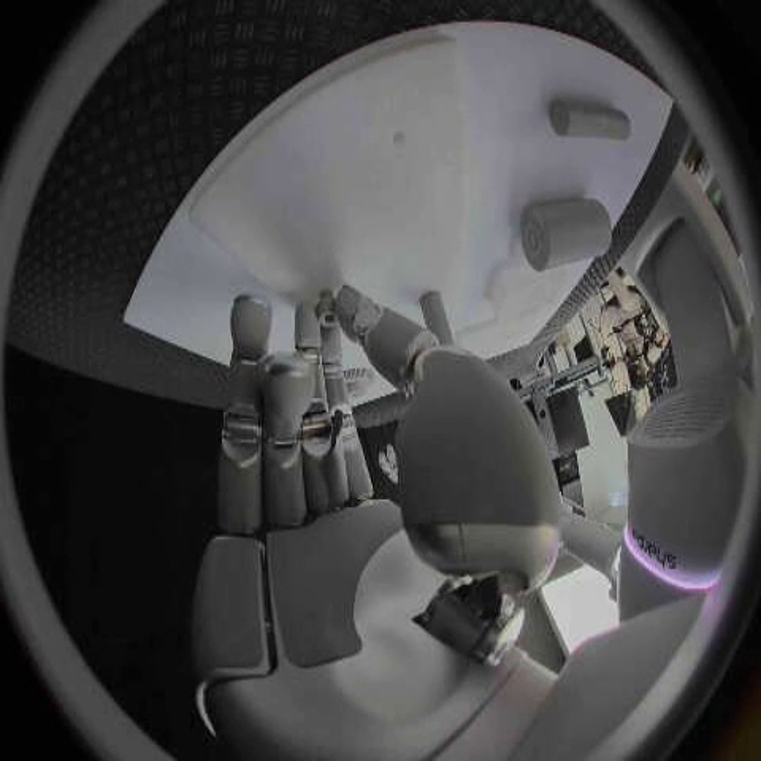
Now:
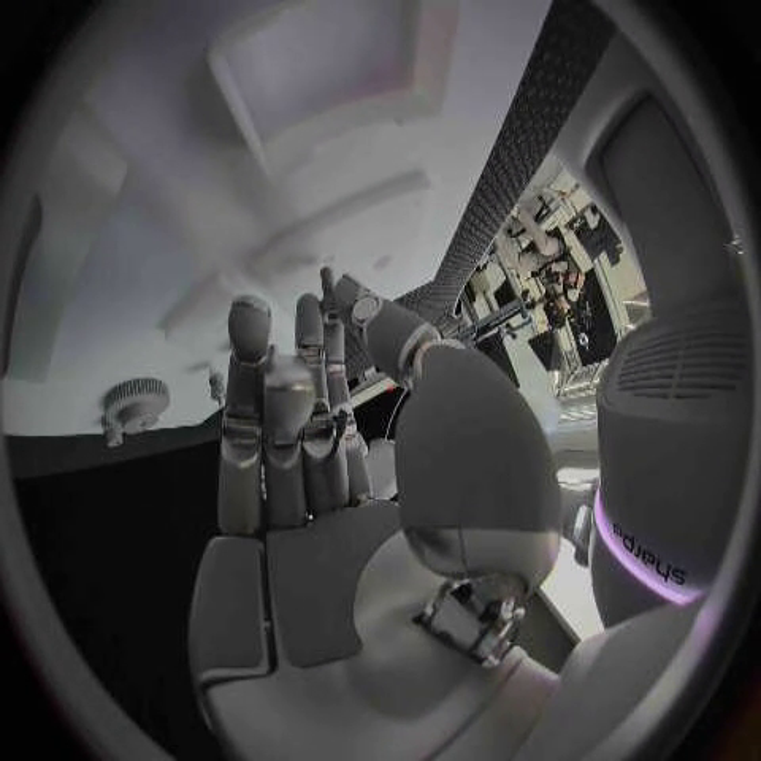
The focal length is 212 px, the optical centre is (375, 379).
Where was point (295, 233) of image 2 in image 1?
[482, 324]
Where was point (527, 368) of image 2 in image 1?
[601, 430]
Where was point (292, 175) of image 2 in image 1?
[493, 307]
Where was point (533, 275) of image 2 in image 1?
[615, 330]
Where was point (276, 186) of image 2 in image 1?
[486, 309]
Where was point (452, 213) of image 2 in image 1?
[547, 314]
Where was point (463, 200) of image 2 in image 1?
[554, 308]
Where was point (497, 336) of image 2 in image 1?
[573, 391]
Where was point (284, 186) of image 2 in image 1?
[489, 309]
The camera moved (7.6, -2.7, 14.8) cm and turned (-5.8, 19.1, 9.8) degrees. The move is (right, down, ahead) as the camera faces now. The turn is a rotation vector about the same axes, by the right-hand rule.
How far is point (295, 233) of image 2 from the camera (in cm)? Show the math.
Match in image 1: (482, 324)
Lens distortion: too large to triangulate
Estimated depth ~ 9.9 cm
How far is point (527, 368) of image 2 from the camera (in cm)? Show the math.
Match in image 1: (601, 430)
Lens distortion: too large to triangulate
Estimated depth ~ 302.4 cm
